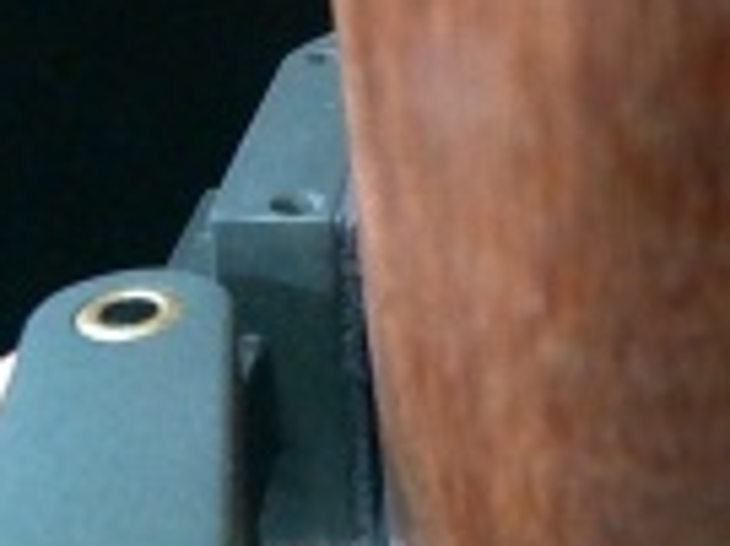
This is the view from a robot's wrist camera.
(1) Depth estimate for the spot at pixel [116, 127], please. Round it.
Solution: About 126 cm
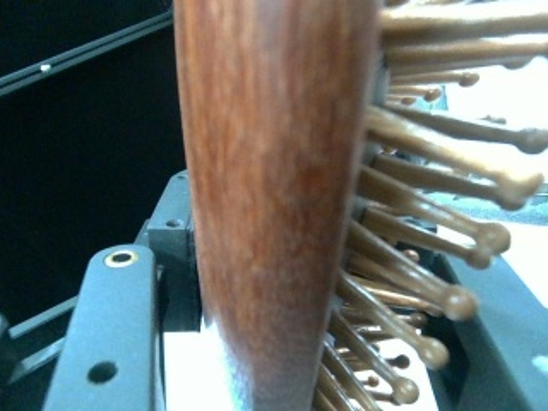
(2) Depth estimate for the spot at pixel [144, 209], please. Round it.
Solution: About 134 cm
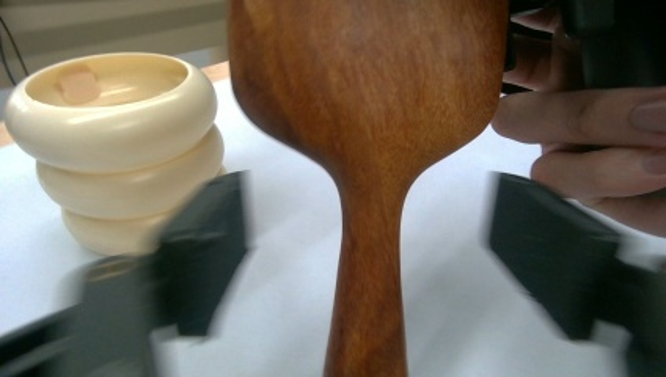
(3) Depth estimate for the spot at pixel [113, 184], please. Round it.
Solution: About 18 cm
